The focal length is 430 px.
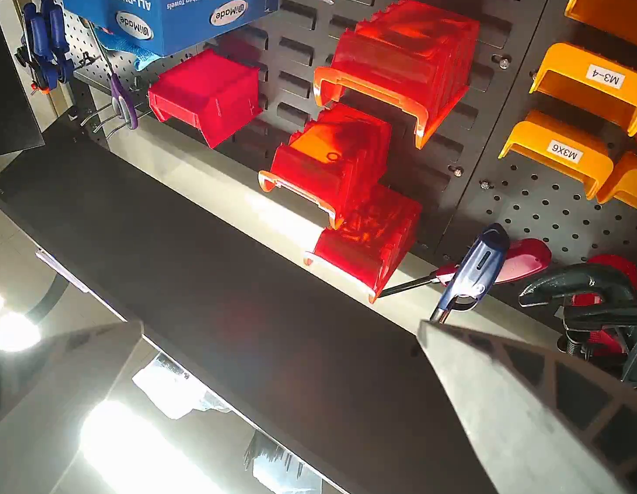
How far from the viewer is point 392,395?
2.400ft

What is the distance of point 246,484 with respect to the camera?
1.748 m

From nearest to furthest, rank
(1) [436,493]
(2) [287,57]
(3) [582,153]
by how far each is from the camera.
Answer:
(3) [582,153] → (2) [287,57] → (1) [436,493]

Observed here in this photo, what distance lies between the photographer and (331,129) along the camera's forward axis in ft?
1.662

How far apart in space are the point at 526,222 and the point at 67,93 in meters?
1.128

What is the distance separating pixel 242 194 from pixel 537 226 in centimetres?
68.0

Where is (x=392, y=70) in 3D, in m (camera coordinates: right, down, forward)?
(0.061, -0.139, 0.329)

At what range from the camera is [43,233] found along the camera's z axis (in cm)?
83.7

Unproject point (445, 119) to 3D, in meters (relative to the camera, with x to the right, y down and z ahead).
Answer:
(0.152, -0.148, 0.494)

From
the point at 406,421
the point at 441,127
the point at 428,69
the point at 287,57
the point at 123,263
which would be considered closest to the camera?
the point at 428,69

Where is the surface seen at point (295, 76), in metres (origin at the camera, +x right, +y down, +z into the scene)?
(-0.028, -0.236, 0.572)

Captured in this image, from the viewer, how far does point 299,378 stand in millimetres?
727

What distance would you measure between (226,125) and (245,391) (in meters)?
0.429

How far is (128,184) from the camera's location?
96.2 centimetres

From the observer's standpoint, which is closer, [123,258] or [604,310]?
[604,310]

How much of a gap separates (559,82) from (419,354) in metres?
0.535

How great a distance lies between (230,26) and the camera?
1.424 feet

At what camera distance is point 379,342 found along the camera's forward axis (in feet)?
2.600

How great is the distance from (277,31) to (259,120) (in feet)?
0.541

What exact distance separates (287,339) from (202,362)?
0.507 ft

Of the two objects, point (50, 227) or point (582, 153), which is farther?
point (50, 227)

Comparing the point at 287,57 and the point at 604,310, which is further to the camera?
the point at 287,57

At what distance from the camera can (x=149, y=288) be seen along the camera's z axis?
0.793m
